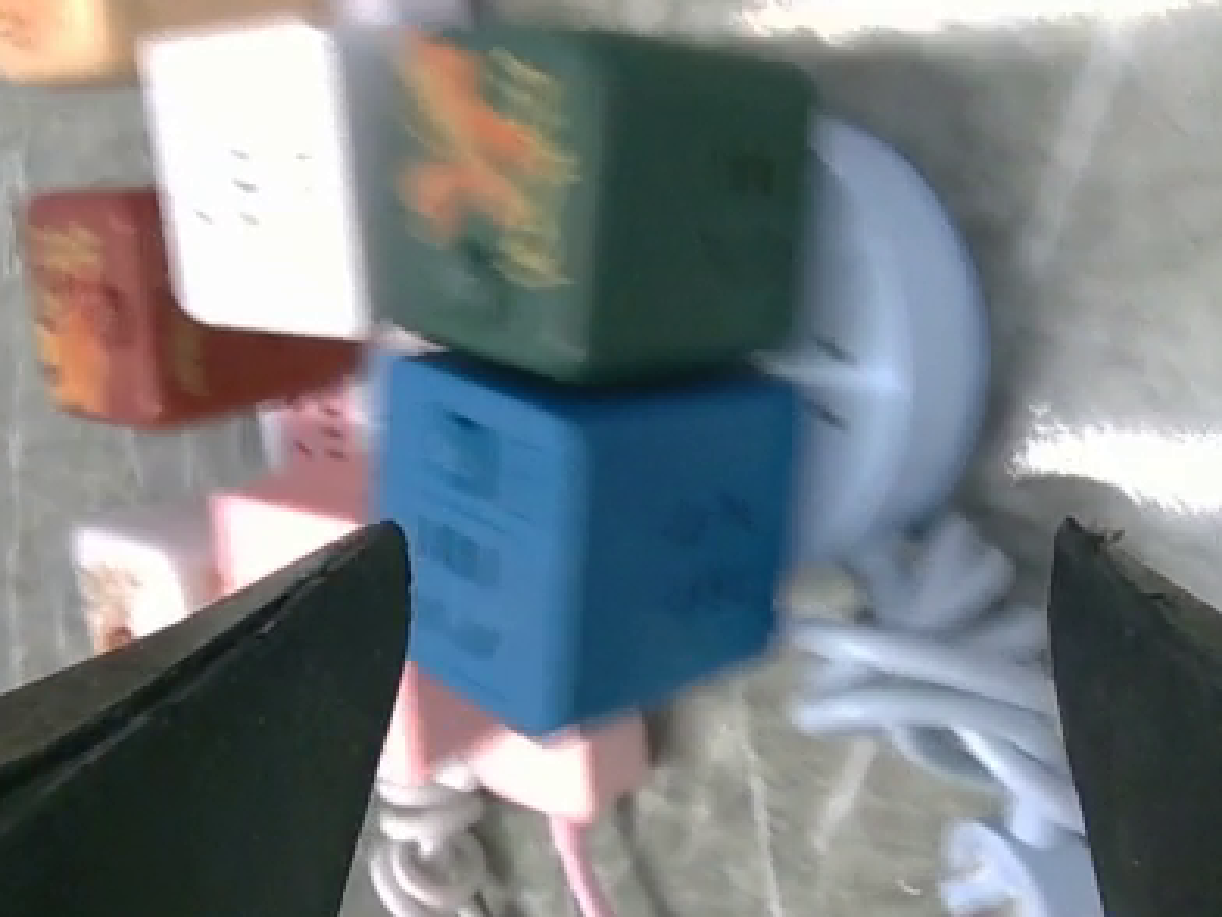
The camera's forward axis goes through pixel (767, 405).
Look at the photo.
[request] Determine the 3D coordinates of the dark-green dragon-printed cube plug in the camera frame, defined as x right, y up, z backward, and express them in millimetres.
[reply] (-27, 32, -191)
